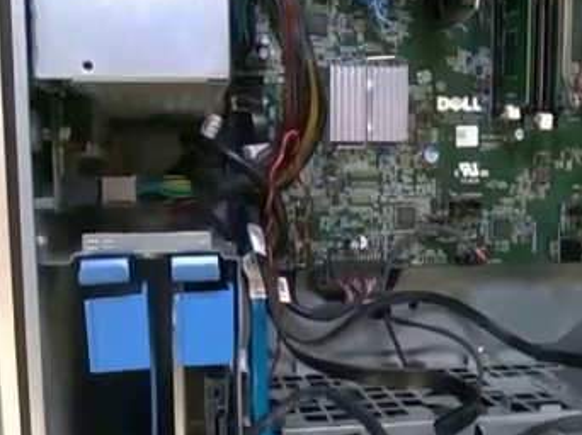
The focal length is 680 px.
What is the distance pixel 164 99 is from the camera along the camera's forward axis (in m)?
0.264

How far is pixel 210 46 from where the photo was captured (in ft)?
0.722

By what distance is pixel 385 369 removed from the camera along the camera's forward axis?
37.5 cm

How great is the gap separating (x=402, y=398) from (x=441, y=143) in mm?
145

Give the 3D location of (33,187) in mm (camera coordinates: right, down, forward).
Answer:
(-85, -10, 220)

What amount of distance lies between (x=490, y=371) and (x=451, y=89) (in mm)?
164

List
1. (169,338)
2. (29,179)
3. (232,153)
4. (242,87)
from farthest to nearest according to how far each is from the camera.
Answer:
1. (242,87)
2. (232,153)
3. (169,338)
4. (29,179)

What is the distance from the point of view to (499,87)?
0.388 meters

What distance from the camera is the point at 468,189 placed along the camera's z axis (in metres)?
0.395

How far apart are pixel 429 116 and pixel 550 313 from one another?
148 millimetres

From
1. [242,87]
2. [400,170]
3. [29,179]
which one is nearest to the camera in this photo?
[29,179]

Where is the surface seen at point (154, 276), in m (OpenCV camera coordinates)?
(-0.049, 0.021, 0.237)

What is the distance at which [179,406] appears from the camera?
0.787ft

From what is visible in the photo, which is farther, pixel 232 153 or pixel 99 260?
pixel 232 153

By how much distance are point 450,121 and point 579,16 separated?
0.320 feet

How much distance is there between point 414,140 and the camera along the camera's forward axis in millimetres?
386

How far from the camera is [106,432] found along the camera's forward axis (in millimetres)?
348

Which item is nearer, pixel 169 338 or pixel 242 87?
pixel 169 338

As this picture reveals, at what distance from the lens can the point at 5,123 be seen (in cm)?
20.9

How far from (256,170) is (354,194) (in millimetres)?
101

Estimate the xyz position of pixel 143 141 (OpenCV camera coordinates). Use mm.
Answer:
(-78, -40, 355)

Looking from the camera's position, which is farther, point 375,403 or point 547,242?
point 547,242
